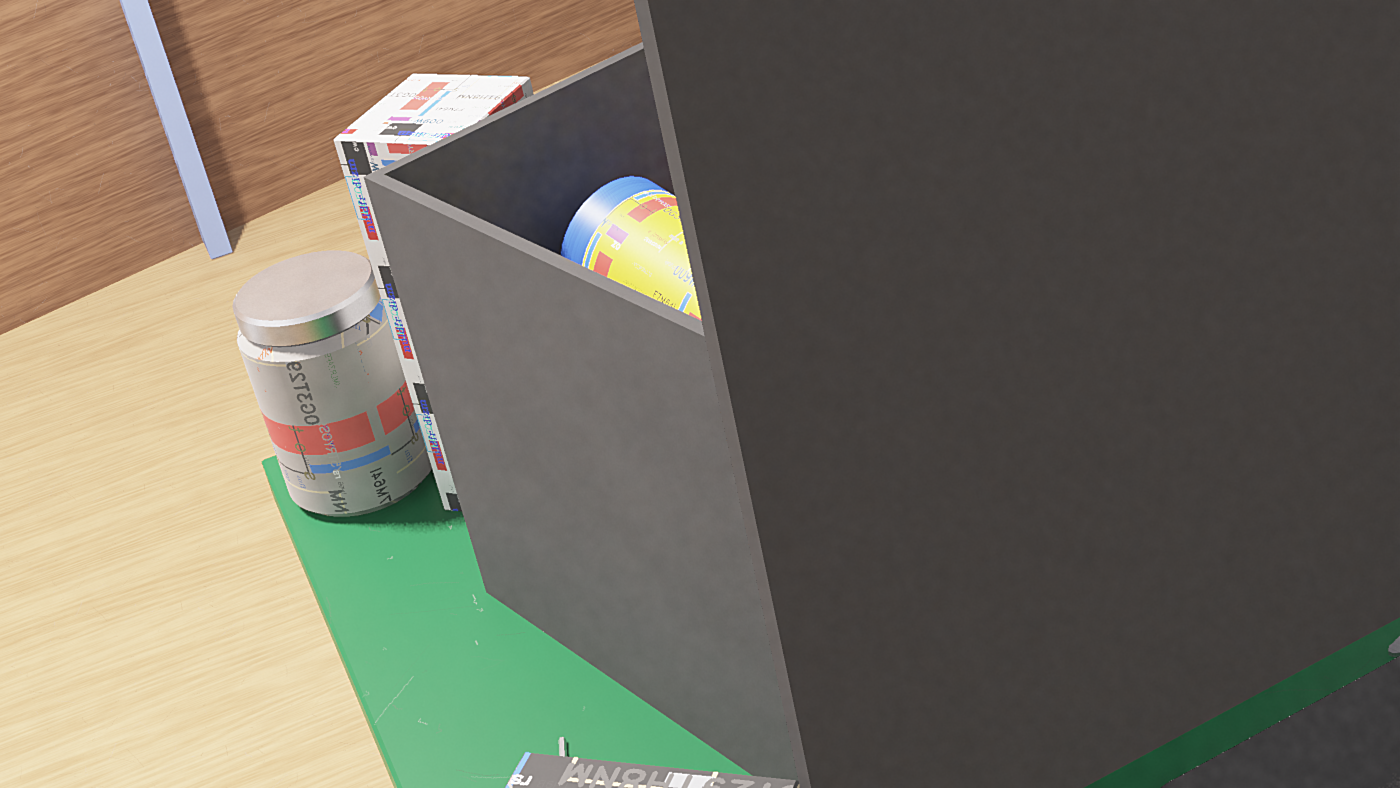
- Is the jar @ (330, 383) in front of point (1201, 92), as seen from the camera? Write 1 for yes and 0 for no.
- 0
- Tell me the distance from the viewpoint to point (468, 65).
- Around 347.6 cm
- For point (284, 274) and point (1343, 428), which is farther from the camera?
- Point (284, 274)
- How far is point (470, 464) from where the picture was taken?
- Around 94.1 cm
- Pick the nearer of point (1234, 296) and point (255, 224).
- Point (1234, 296)
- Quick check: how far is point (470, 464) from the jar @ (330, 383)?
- Around 12.4 cm
